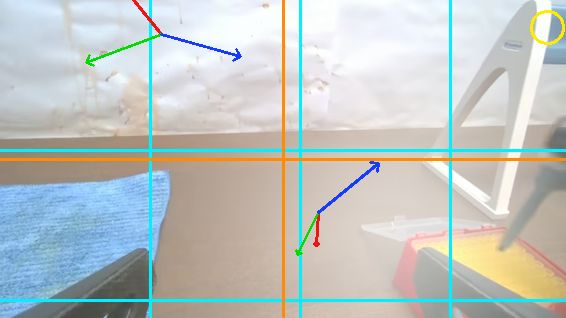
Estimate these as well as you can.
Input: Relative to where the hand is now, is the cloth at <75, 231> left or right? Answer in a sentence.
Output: I'd say left.
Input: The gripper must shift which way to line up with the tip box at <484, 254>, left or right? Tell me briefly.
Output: Right.
